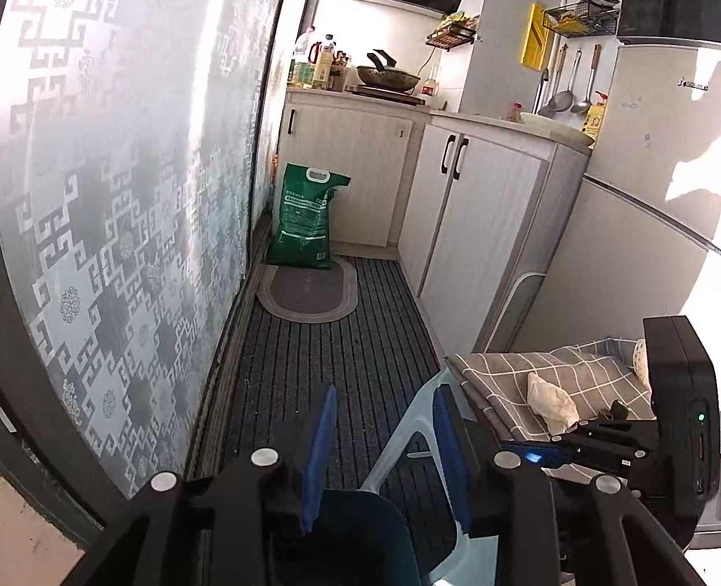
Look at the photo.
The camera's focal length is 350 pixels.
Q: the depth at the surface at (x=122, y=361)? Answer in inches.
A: 11.8 in
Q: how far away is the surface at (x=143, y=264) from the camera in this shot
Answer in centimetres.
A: 34.6 cm
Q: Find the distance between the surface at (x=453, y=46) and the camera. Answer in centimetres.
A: 134.9 cm
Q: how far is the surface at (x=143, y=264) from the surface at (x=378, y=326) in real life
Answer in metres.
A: 0.903 m
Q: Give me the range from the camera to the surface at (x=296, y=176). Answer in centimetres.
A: 135.4 cm
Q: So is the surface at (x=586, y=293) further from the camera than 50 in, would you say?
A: no
